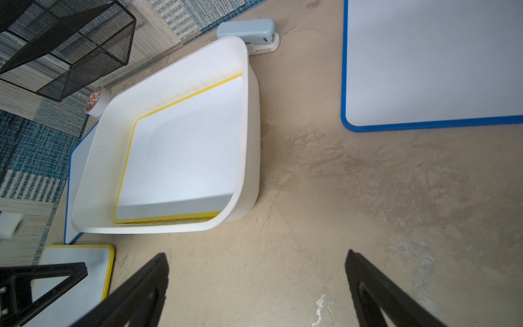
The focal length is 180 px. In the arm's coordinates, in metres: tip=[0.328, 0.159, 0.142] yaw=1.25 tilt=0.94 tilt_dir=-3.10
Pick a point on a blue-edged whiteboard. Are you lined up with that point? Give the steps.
Blue-edged whiteboard: at (433, 56)
Spot straight below the gripper: (311, 255)
Error right in the image ≈ 0.155 m
Error up in the image ≈ 0.191 m
Image right, in the arm's axes = (cos(yaw), sin(yaw)) = (cos(1.25), sin(1.25)) = (0.315, 0.949)
Image up, in the arm's axes = (-sin(yaw), cos(yaw)) = (-0.949, 0.315)
Move = error right · image right + error up · image up = 0.155 · (0.315, 0.949) + 0.191 · (-0.949, 0.315) = (-0.132, 0.207) m
Goal = tip + move = (0.328, 0.159) + (-0.132, 0.207) = (0.196, 0.366) m
Length of the move = √((-0.132)² + 0.207²) = 0.246 m
Lined up (within 0.02 m)? 0.246 ≥ 0.02, so no
